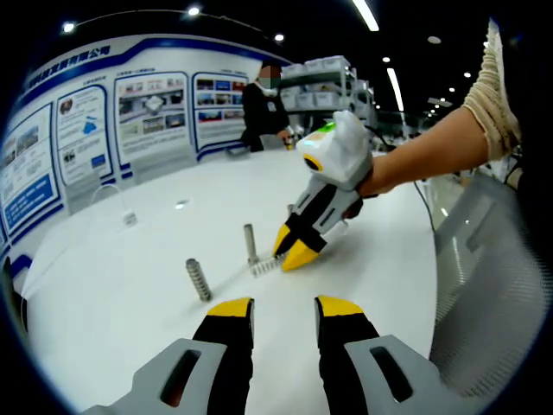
1. Which would the camera see as farther away: the spot at pixel (294, 213) or the sprung pin at (200, 278)?
the spot at pixel (294, 213)
2. Which would the camera see as farther away: the spot at pixel (320, 256) or the spot at pixel (174, 108)?
the spot at pixel (174, 108)
3. Which would the camera see as farther away: the spot at pixel (142, 281) or the spot at pixel (174, 97)?
the spot at pixel (174, 97)
